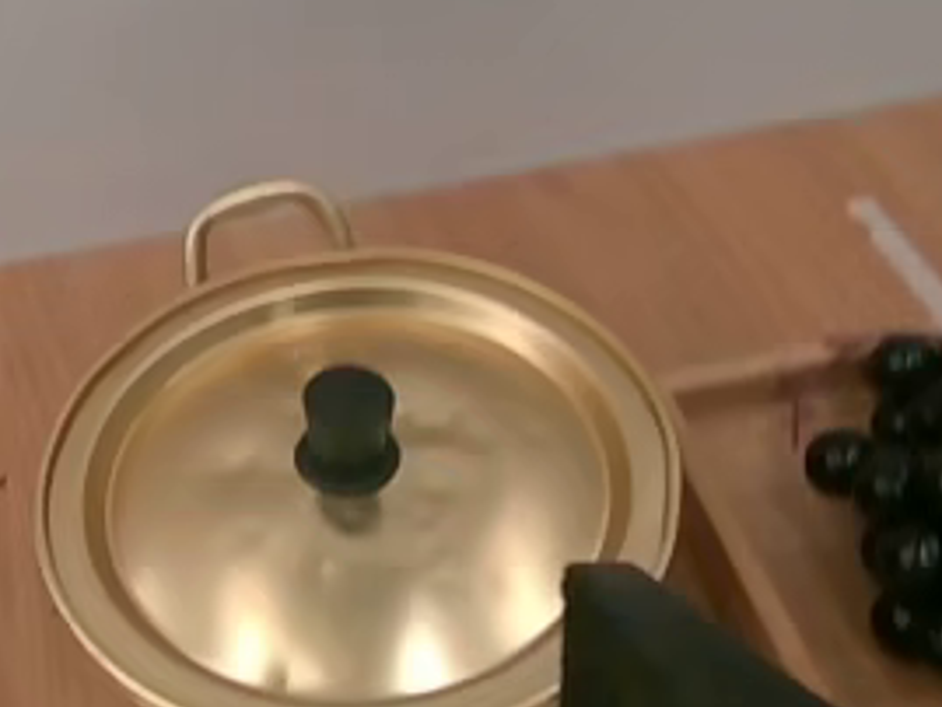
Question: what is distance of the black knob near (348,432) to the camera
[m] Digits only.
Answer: 0.338

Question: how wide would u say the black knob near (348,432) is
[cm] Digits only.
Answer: 2.3

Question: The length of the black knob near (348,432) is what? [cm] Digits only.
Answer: 3.4

